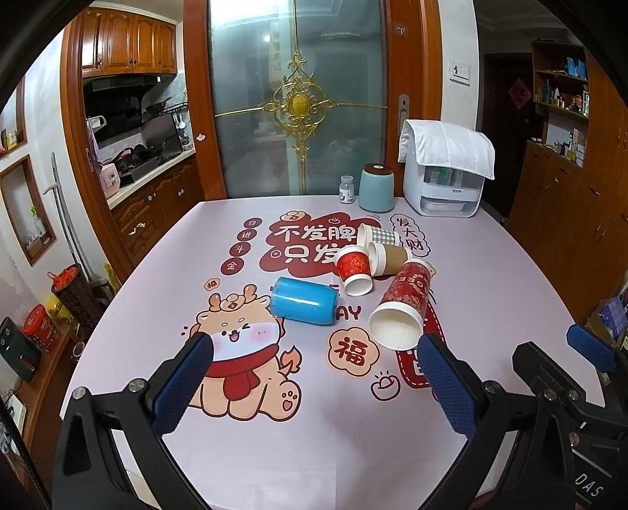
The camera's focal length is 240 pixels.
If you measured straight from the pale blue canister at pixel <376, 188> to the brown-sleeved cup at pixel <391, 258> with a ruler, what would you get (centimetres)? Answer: 31.3
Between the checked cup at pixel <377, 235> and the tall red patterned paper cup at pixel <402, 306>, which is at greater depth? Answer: checked cup
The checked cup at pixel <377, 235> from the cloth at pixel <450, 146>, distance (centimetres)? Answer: 37.9
